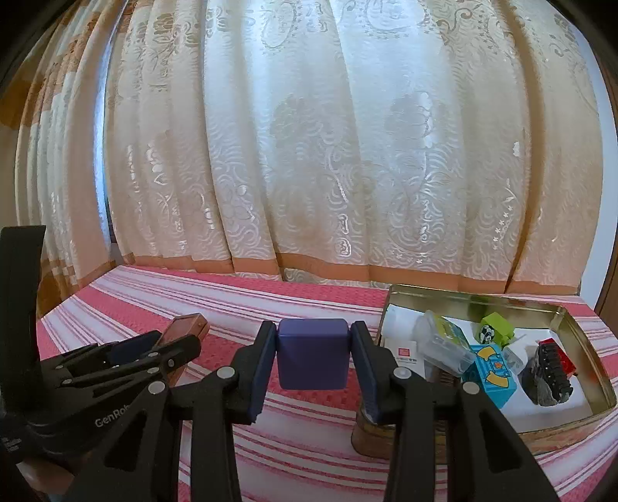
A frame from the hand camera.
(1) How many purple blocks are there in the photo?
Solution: There is one purple block.
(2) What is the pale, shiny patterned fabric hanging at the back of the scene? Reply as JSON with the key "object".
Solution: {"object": "curtain"}
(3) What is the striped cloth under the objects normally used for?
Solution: It is normally used to cover and protect a table.
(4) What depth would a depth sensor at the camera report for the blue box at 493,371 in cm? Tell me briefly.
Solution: About 15.2 centimeters.
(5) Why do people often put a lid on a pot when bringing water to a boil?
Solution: The lid keeps the heat in, so the water boils faster.
